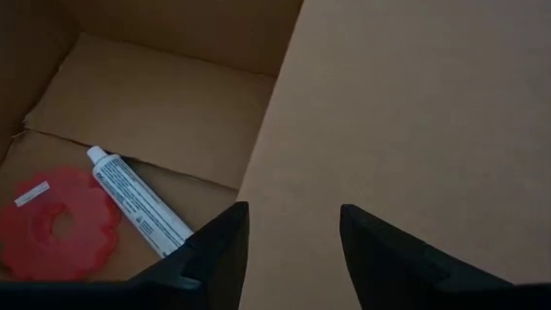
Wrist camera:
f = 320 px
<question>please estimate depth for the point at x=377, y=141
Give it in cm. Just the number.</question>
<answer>18.8</answer>
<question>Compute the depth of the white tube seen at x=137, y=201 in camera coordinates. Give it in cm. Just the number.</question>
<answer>31.3</answer>
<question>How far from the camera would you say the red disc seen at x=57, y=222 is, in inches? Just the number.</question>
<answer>12.4</answer>
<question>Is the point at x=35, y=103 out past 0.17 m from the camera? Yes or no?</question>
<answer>Yes.</answer>
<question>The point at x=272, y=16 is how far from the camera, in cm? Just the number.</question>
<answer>28.8</answer>
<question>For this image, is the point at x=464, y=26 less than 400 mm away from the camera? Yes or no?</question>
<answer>Yes.</answer>
